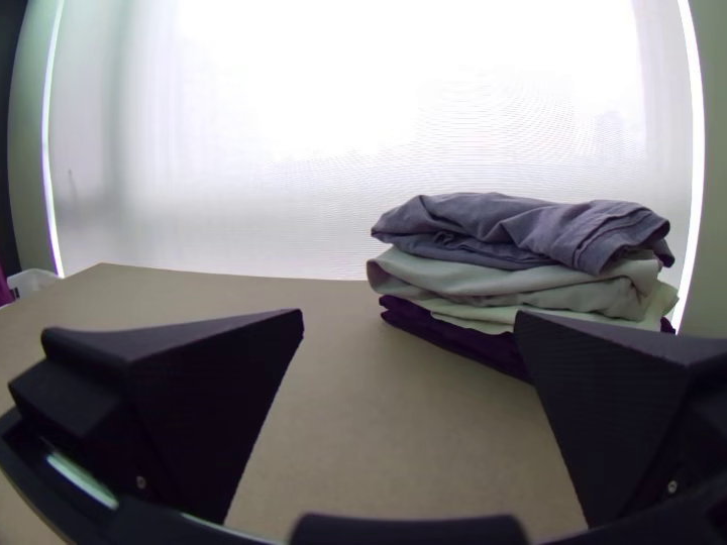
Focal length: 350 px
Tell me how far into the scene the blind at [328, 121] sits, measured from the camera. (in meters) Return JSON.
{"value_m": 0.592}
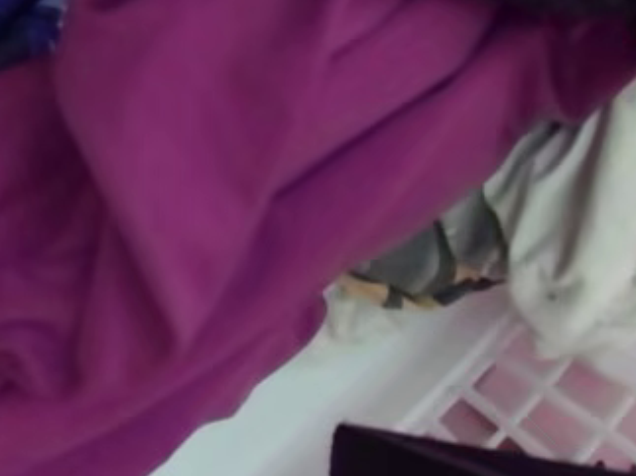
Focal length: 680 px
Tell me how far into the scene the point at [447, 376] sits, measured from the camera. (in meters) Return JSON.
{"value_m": 0.295}
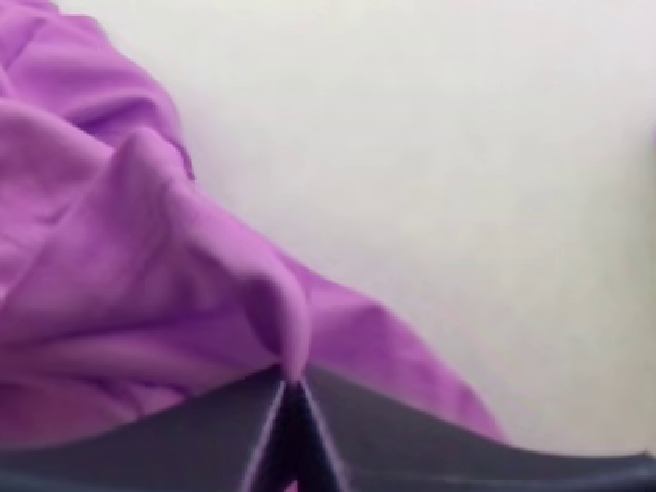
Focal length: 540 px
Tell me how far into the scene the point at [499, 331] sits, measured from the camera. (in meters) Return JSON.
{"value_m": 0.211}
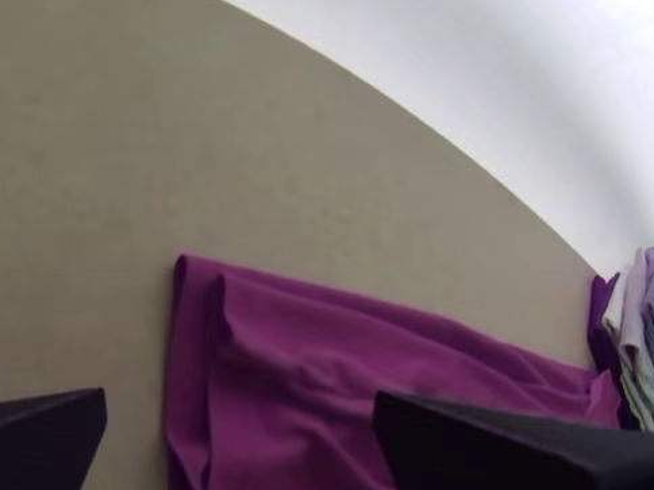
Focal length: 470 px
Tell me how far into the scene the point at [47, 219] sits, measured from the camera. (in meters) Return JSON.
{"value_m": 0.175}
